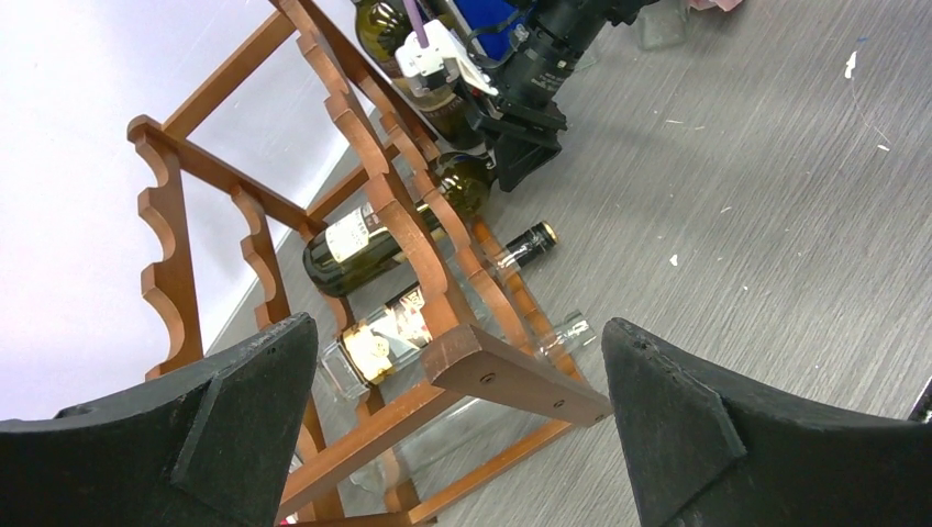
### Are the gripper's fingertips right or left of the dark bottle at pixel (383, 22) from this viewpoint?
Right

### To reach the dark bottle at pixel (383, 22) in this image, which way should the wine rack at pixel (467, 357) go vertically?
Up

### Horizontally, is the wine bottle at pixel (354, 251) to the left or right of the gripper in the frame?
Left

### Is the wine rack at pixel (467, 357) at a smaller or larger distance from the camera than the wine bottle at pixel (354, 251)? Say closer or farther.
Closer

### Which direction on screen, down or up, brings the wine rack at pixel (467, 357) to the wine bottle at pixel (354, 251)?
Up

